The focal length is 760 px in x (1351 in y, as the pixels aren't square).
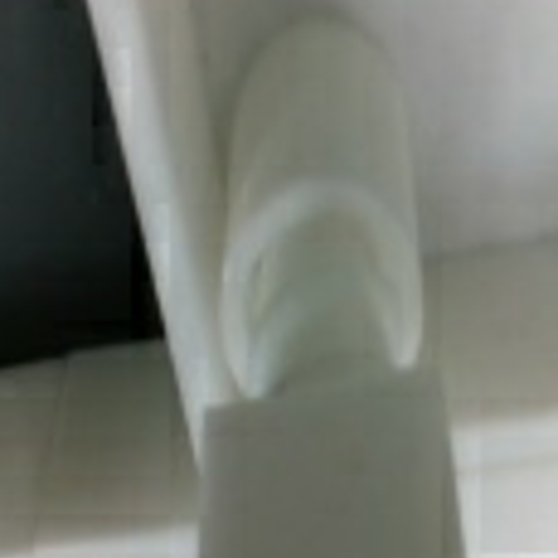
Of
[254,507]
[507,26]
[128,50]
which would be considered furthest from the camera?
[507,26]

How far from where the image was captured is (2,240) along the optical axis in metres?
0.16

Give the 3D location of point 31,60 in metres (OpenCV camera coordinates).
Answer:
(-0.045, -0.023, 0.142)

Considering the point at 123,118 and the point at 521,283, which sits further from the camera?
the point at 521,283

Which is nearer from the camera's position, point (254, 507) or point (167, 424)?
point (254, 507)

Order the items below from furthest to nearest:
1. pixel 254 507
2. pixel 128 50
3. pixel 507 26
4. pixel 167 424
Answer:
1. pixel 167 424
2. pixel 507 26
3. pixel 128 50
4. pixel 254 507

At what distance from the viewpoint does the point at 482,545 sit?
14.7 cm

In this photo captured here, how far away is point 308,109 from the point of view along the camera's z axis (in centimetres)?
12.3

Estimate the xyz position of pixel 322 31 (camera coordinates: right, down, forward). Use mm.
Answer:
(7, -24, 131)

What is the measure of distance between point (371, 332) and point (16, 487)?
97 mm

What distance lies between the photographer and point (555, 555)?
0.15 metres

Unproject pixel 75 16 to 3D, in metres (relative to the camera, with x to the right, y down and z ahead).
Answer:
(-0.036, -0.026, 0.138)

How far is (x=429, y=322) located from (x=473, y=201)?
0.02 metres

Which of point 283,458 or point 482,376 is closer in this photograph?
point 283,458

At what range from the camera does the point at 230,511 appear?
79 millimetres

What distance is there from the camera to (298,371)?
0.294 feet

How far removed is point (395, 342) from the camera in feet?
0.31

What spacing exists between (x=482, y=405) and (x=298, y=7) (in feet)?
0.17

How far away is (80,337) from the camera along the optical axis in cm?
17.0

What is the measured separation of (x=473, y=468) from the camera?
0.455 ft

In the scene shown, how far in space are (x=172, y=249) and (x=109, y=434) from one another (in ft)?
0.17

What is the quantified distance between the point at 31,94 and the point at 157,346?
0.136 feet
